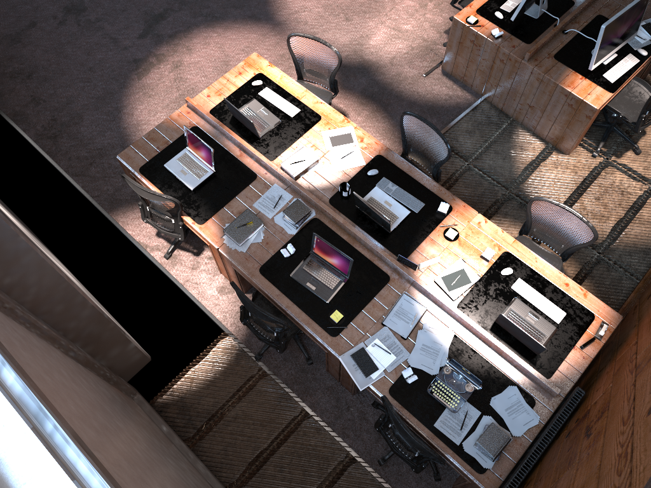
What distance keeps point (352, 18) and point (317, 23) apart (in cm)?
44

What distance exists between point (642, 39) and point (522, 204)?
2046 mm

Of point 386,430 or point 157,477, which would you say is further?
point 386,430

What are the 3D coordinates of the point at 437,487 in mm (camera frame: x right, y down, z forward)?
(887, 1937, 4480)

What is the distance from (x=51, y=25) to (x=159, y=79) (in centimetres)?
168

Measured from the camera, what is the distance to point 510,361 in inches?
164

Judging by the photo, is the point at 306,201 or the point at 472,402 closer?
the point at 472,402

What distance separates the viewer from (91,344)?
3956mm

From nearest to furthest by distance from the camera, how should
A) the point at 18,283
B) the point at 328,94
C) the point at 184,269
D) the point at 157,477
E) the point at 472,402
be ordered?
the point at 157,477 → the point at 18,283 → the point at 472,402 → the point at 184,269 → the point at 328,94

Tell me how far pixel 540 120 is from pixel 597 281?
1780mm

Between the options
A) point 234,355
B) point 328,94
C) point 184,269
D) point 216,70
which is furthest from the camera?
point 216,70

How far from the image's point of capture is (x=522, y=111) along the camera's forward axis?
6.00 metres

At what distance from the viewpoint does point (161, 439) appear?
4.16 metres

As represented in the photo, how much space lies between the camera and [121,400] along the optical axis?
158 inches

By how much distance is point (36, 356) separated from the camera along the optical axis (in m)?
2.67

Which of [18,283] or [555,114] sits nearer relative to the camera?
[18,283]

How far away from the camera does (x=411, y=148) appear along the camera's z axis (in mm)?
5194

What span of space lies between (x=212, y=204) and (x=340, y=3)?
3.60 m

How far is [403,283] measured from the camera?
4.49 meters

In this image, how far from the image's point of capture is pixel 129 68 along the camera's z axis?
654 cm

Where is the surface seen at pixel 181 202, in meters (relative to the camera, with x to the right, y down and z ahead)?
(-1.24, -0.36, 4.84)

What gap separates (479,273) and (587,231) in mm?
889

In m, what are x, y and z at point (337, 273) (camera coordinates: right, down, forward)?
(0.09, 0.24, 4.50)
